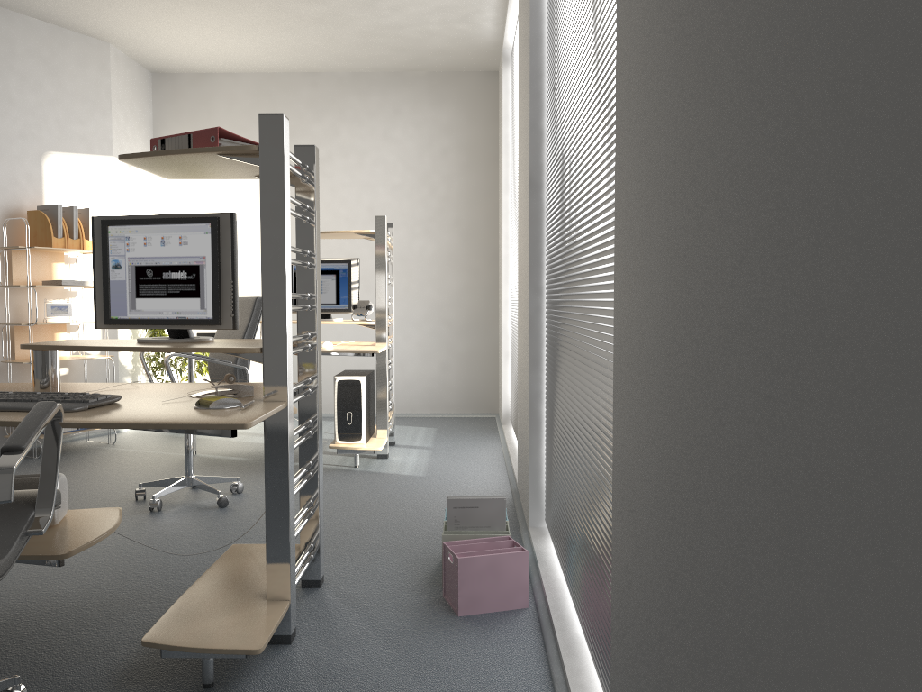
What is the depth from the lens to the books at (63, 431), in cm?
552.6
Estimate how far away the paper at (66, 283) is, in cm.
556.6
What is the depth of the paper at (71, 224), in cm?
553.8
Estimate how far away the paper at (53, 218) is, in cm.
542.8
